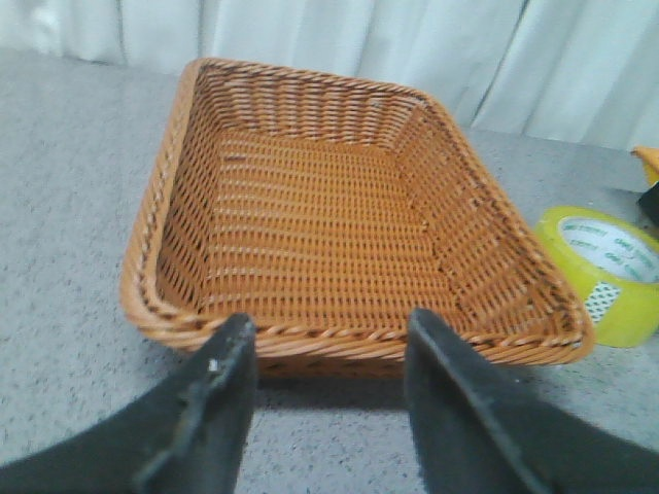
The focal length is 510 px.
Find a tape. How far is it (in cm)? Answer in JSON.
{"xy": [608, 257], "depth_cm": 42.7}
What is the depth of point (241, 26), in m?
0.568
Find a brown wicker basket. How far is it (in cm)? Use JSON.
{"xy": [321, 205], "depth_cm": 41.6}
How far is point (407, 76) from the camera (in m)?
0.614
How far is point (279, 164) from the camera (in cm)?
45.3
